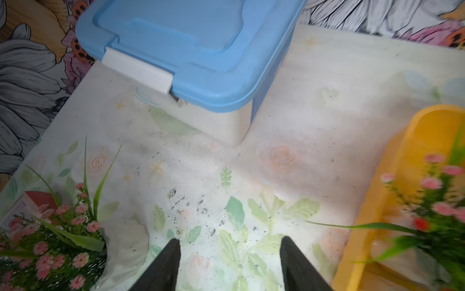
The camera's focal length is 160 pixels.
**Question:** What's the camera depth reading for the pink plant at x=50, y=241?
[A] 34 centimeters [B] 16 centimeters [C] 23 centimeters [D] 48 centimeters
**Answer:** B

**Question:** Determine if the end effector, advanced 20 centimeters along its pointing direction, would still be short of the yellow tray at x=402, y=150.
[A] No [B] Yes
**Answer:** A

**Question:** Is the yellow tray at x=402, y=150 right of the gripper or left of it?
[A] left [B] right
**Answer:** B

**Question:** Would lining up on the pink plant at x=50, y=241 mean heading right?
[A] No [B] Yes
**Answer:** A

